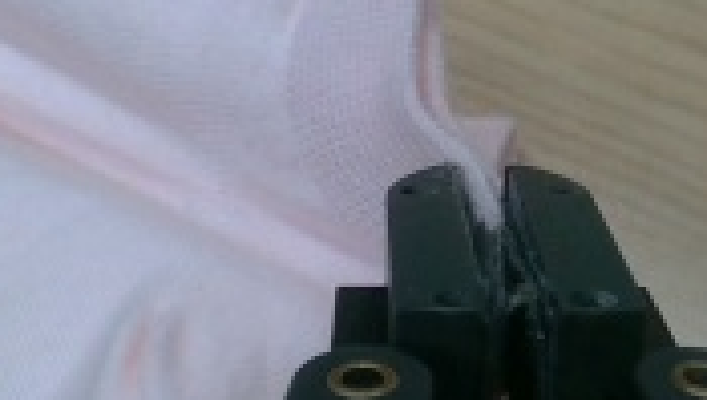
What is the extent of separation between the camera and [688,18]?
17.5 cm

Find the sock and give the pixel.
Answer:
[103,151]

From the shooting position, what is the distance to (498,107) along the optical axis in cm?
17.7

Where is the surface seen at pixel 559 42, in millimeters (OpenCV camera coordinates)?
(43, -33, 181)

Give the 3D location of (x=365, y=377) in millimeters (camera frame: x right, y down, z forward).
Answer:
(1, 14, 71)

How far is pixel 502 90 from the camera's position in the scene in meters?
0.179

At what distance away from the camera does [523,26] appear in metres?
0.186

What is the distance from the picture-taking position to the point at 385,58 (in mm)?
110

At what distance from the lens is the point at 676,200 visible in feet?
0.513

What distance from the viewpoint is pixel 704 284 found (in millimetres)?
148

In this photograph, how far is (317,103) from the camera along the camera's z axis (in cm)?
10.3
